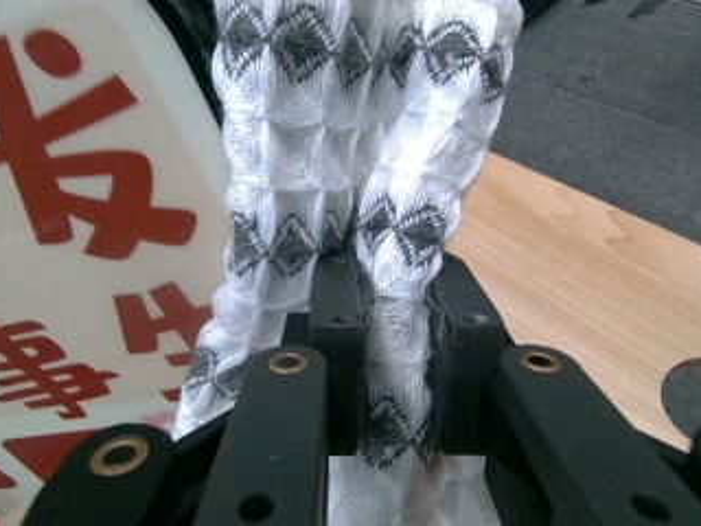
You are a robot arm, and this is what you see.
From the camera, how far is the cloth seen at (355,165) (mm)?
About 90 mm.
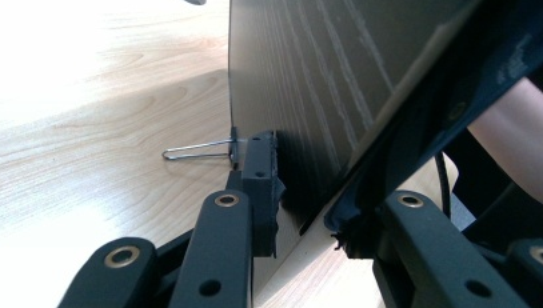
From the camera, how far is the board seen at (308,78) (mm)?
About 81 mm.
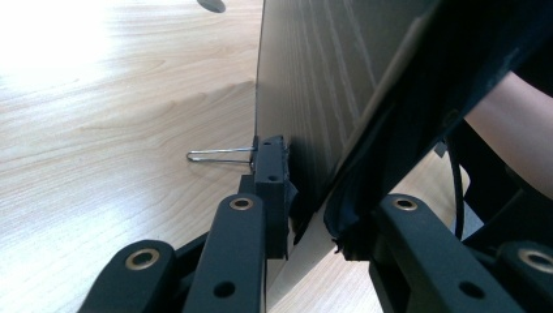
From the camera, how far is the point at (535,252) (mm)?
About 61 mm.
